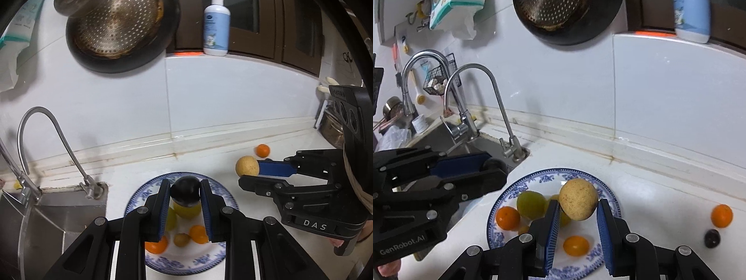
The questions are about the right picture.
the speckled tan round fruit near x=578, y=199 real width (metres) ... 0.028
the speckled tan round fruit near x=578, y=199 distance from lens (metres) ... 0.113
